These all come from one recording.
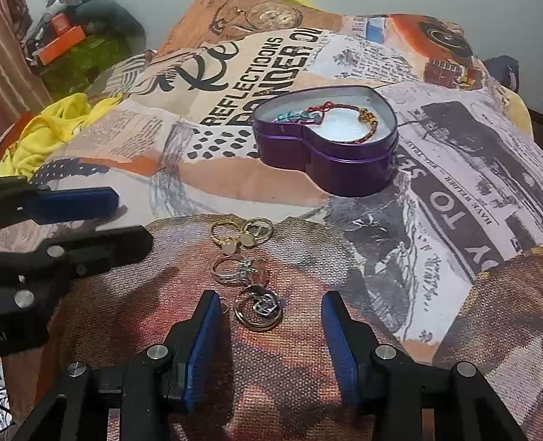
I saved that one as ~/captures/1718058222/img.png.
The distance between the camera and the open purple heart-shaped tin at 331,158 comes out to 14.8 centimeters.
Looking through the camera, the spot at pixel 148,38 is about 135.4 centimeters away.
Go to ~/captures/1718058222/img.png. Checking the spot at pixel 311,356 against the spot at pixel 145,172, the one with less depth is the spot at pixel 311,356.
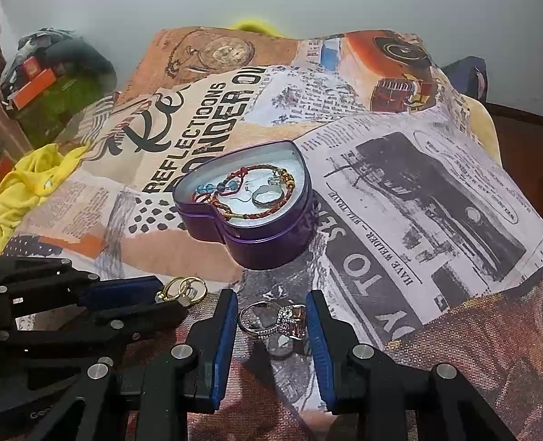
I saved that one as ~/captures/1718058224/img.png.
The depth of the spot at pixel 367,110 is 32.8 centimeters.
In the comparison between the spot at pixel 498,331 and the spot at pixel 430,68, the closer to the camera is the spot at pixel 498,331.
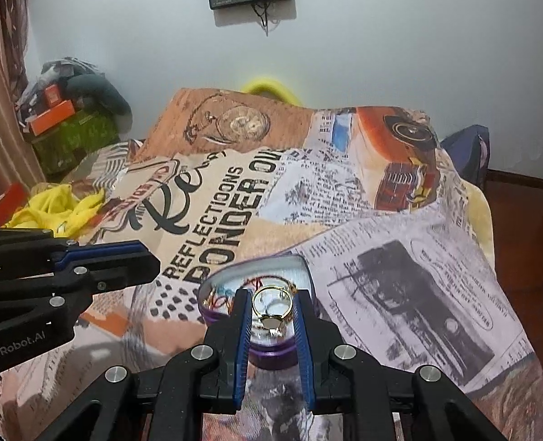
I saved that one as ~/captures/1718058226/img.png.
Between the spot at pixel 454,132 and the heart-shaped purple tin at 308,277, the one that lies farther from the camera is the spot at pixel 454,132.
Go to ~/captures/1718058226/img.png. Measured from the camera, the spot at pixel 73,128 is 124.2 centimeters away.
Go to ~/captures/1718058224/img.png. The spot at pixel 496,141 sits 35.2 centimeters from the camera.
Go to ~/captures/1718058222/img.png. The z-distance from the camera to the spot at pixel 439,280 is 11.6 centimeters.
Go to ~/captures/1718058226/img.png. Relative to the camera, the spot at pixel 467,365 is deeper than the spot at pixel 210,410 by 9.5 centimeters.
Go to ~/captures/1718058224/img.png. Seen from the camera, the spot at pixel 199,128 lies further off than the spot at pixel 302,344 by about 18.9 centimeters.
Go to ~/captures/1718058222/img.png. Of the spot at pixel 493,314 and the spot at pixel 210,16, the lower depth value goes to the spot at pixel 493,314.
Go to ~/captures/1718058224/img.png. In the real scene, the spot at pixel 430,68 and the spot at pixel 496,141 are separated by 25.2 centimeters, point to point.
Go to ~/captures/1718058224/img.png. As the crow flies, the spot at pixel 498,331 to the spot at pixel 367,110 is 29.9 centimeters.
